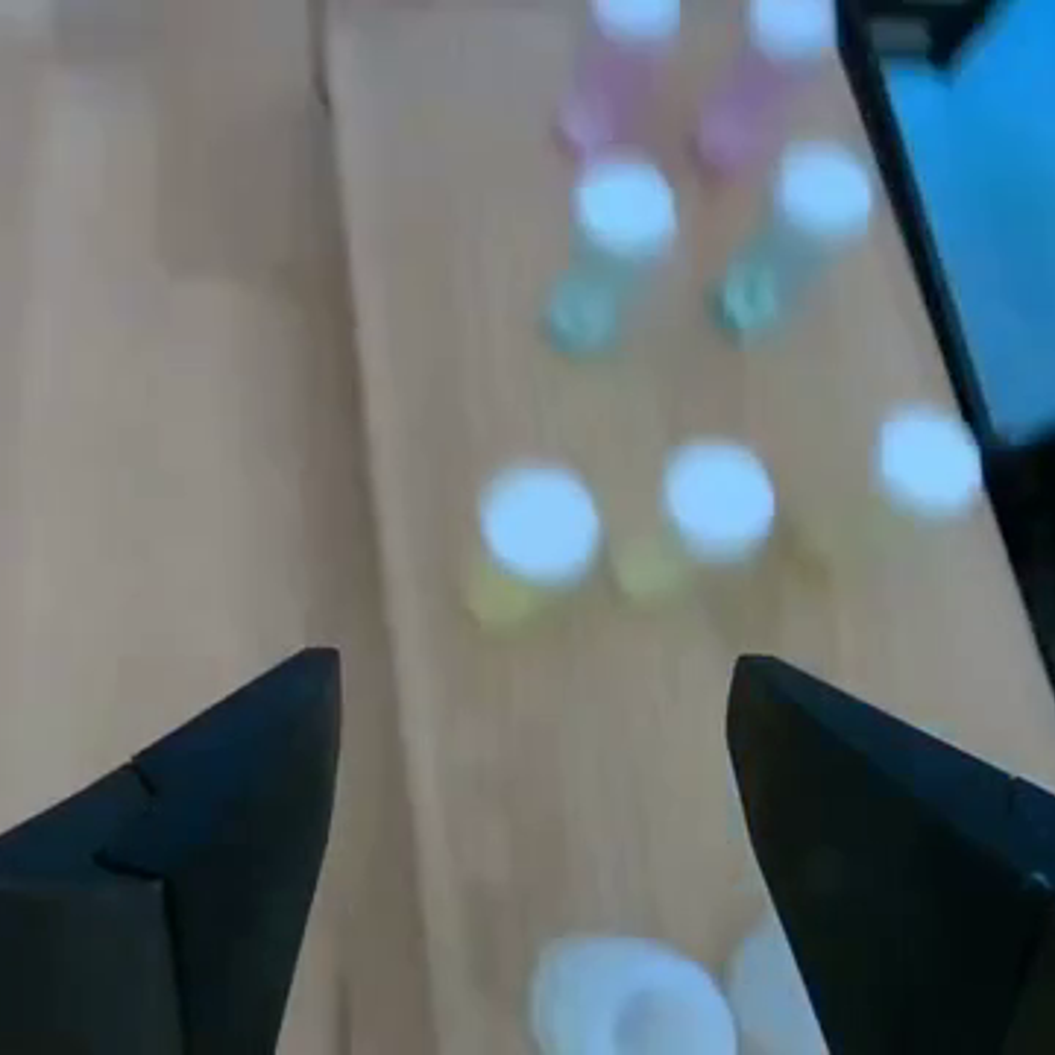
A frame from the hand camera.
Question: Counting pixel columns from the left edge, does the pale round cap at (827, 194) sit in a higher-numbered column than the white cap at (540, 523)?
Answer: yes

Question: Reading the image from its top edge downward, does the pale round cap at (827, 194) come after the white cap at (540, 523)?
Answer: no

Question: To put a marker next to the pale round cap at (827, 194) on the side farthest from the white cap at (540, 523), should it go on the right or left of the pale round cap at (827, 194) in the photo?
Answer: right

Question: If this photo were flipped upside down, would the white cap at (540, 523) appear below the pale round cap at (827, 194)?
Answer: no

